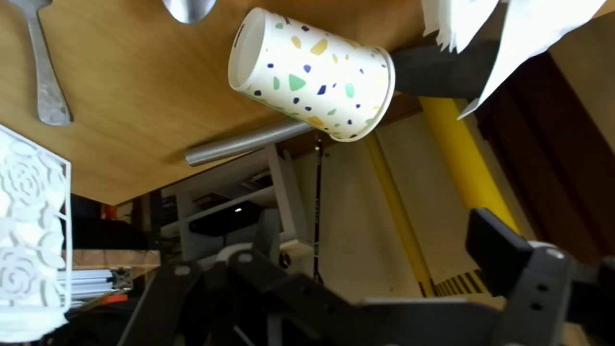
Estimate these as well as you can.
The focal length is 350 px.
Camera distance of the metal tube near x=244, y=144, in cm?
39.1 cm
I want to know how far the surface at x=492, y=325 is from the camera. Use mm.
81 mm
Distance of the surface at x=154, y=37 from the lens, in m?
0.260 m
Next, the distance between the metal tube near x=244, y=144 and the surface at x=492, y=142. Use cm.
167.3 cm
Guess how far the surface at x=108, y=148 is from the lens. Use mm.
367 mm
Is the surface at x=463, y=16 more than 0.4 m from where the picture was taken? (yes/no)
no
